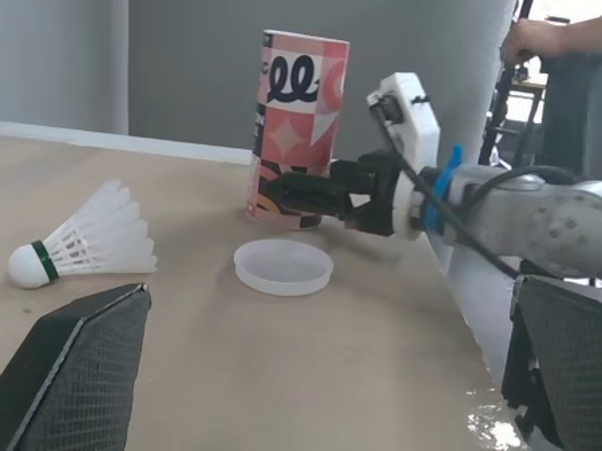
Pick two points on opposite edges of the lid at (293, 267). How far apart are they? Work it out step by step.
Actual span ~ 7.0 cm
Endpoints: (234, 267), (333, 267)
Span in the image = 333 - 234 = 99 px
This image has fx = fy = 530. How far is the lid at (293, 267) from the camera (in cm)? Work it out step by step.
Distance from the camera = focal length * actual span / span in the image = 530 * 7.0 / 99 = 37.5 cm
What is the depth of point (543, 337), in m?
0.09
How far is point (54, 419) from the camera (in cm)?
6.2
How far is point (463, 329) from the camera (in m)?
0.34
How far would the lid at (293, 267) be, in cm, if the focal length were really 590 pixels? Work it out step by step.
Distance from the camera = focal length * actual span / span in the image = 590 * 7.0 / 99 = 41.7 cm
